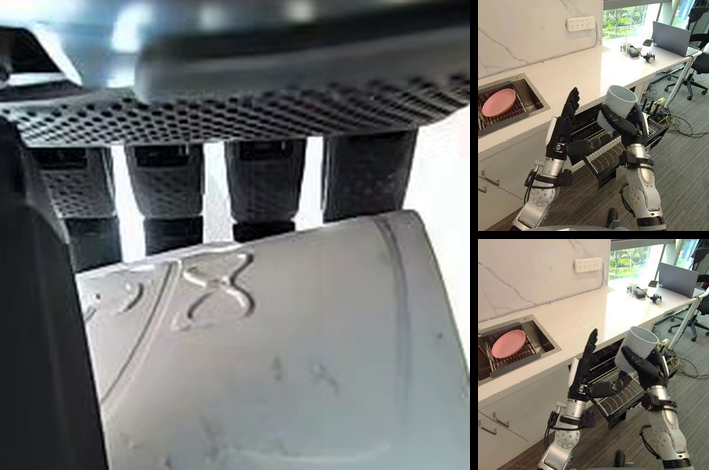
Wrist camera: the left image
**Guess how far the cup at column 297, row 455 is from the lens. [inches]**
The cup at column 297, row 455 sits about 3.4 in away.

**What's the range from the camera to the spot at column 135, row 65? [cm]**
5.8 cm or so.

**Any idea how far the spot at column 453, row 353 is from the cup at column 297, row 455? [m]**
~0.027 m

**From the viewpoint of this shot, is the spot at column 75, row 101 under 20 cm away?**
Yes

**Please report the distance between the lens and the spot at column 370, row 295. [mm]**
Somewhere near 101 mm.

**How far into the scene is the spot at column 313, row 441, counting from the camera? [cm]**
Somewhere near 8.7 cm.

